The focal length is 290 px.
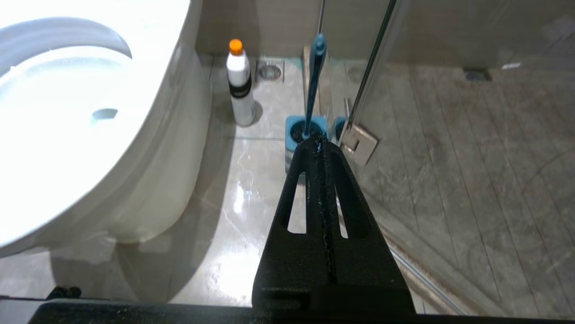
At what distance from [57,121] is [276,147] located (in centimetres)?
50.0

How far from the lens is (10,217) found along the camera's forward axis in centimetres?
31.7

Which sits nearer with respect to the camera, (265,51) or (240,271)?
(240,271)

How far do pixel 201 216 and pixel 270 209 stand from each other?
0.170 meters

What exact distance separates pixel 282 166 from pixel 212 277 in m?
0.329

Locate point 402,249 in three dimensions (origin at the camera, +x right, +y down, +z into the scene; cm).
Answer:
(25.8, 20.1, 64.9)

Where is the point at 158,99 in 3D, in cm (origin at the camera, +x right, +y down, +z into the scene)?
(-19.0, -8.9, 42.0)

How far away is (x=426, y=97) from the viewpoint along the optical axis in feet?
1.170

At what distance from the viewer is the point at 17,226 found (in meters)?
0.313

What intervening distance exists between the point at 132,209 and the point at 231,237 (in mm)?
244

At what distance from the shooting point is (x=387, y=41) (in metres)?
0.339

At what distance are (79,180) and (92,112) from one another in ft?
1.201

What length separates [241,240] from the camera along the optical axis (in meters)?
0.695

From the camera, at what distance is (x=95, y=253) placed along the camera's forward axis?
66.4cm

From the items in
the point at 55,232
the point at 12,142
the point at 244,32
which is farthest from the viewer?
the point at 244,32

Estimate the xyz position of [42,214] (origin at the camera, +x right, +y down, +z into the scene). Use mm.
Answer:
(-277, 61, 320)

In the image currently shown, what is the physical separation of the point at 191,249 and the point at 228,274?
0.347 feet

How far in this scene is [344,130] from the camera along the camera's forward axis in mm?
507

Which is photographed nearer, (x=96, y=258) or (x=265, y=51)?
(x=96, y=258)

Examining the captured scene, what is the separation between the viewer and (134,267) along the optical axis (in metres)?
0.655

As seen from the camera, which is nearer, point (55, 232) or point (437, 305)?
point (55, 232)

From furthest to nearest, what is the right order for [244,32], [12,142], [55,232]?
[244,32], [12,142], [55,232]

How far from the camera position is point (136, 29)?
47.4 centimetres
